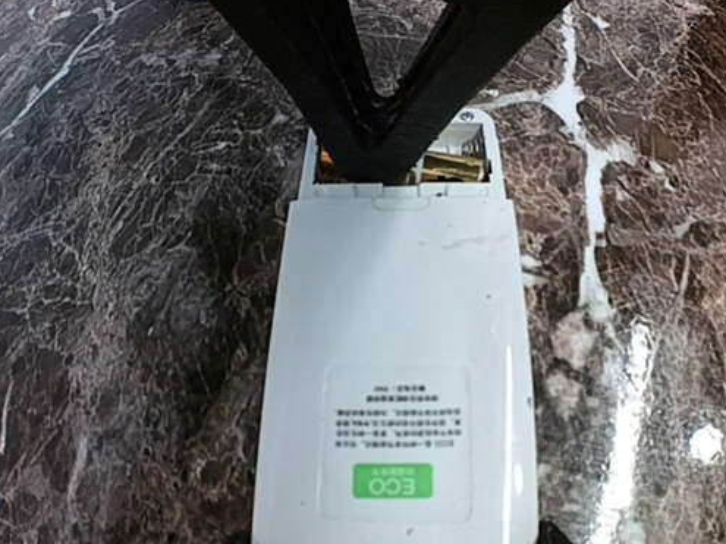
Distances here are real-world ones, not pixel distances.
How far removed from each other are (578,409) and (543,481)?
0.74 inches

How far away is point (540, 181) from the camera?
0.137 m

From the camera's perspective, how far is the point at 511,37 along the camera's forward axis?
0.073 metres

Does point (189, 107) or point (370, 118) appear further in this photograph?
point (189, 107)

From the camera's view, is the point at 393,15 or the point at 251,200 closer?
the point at 251,200

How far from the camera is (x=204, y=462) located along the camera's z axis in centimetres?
11.0

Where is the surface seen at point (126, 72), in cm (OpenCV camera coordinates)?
(-10.0, -8.5, 18.7)

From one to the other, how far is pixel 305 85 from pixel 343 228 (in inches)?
1.31

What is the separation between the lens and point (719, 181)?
13.1cm

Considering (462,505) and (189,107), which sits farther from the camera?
(189,107)

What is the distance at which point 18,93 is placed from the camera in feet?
0.646

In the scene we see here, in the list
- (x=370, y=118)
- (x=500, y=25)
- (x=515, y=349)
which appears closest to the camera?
(x=500, y=25)

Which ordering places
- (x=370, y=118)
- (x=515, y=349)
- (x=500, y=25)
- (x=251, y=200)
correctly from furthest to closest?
1. (x=251, y=200)
2. (x=370, y=118)
3. (x=515, y=349)
4. (x=500, y=25)

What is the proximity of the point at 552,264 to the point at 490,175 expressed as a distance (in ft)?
0.093

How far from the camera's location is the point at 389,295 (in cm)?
10.5

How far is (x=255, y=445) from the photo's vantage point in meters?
0.111

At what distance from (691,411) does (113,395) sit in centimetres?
14.7

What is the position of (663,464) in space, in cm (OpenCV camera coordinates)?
(7.0, 4.4, 9.7)

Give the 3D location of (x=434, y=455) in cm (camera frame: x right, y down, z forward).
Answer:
(1.3, 3.4, 8.8)

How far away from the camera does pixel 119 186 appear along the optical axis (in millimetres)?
154

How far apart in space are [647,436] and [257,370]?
0.313 ft

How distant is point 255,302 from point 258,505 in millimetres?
55

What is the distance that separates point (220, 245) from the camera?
0.138 meters
